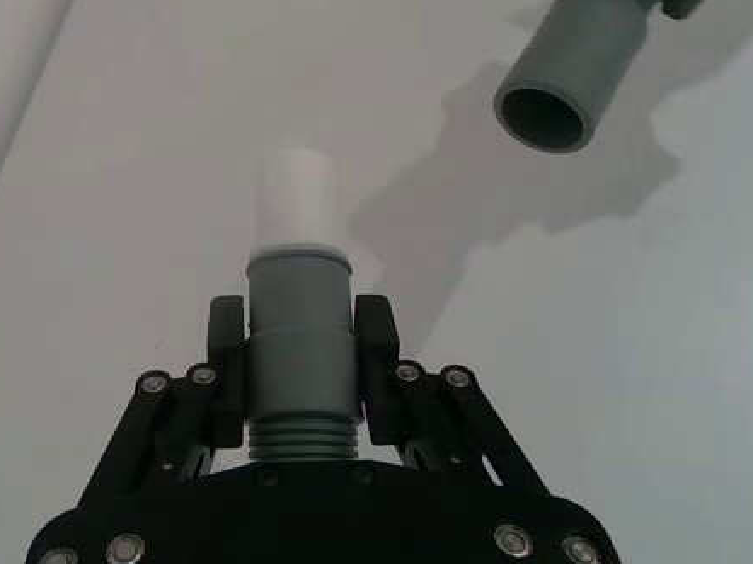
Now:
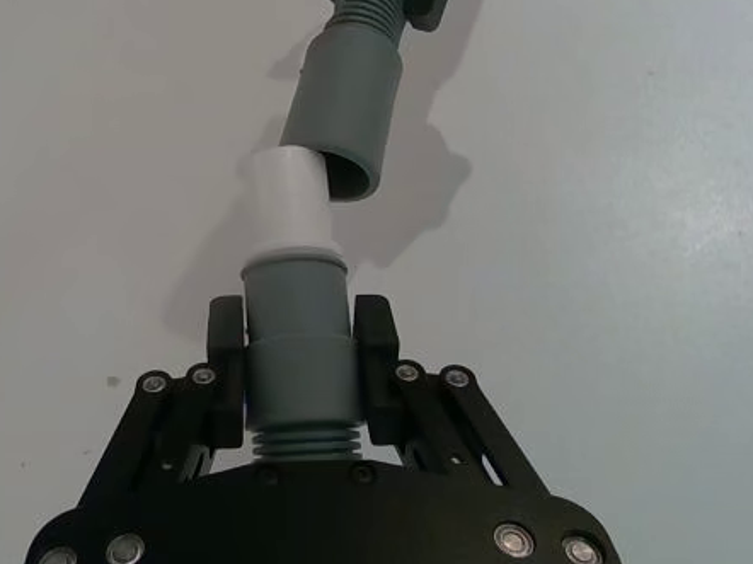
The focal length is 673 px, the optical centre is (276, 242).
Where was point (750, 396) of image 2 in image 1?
out of view
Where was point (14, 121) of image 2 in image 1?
[228, 21]
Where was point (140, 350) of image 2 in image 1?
hidden
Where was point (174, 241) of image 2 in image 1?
[358, 167]
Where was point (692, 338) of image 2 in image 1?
out of view
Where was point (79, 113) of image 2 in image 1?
[291, 26]
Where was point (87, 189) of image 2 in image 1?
[284, 100]
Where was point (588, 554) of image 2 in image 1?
on the gripper
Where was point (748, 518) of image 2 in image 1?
out of view
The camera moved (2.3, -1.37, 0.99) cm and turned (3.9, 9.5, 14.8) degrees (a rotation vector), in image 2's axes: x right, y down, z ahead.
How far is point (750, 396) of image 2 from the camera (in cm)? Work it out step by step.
Same point in image 1: out of view, so can't triangulate
Depth ~ 22.0 cm
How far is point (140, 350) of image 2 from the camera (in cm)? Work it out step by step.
Same point in image 1: hidden, so can't triangulate
Depth ~ 25.9 cm
